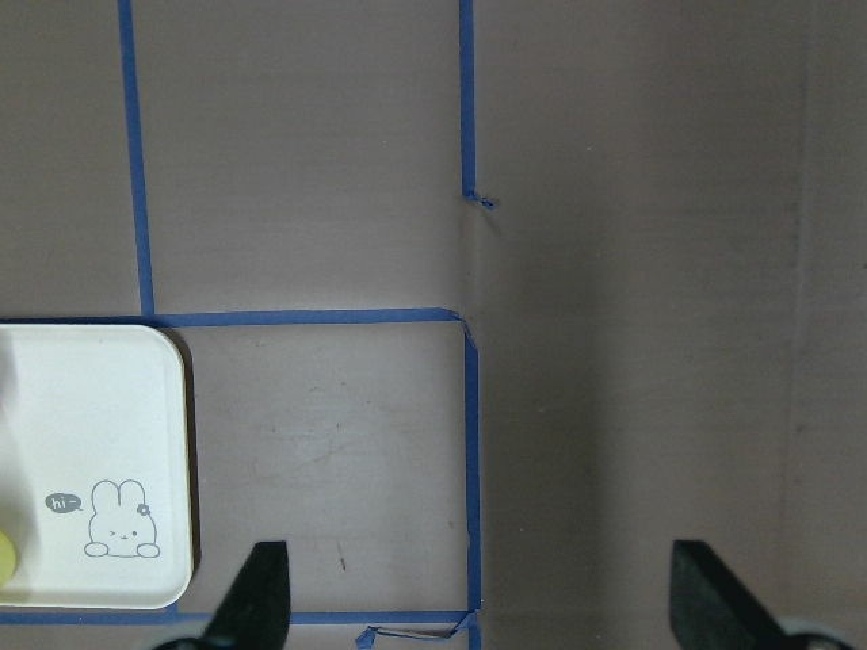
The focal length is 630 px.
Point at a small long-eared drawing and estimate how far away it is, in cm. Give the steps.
Position in the image: (122, 522)
Endpoints: (121, 482), (121, 557)
Span in the image = 557 - 482 = 75 px
True span ≈ 6.0 cm
Depth = focal length × true span / span in the image = 630 × 6.0 / 75 = 50.4 cm
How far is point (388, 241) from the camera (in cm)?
45.8
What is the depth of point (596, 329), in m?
0.464
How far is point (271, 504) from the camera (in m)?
0.484
